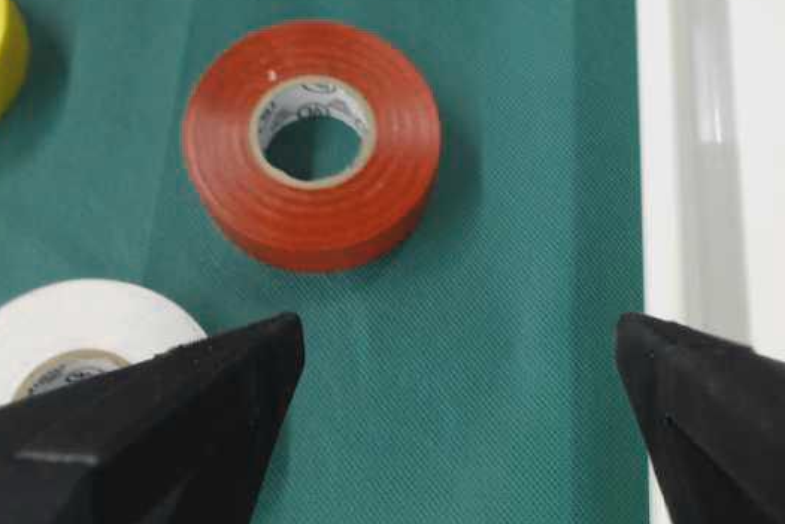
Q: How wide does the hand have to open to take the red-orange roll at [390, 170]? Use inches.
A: Around 2.9 in, I'd say.
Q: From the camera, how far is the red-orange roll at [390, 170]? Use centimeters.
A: Looks like 27.6 cm.
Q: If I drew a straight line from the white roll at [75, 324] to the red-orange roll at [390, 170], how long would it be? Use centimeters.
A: I get 9.5 cm.
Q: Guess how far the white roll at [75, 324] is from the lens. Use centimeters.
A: That's 25.5 cm.
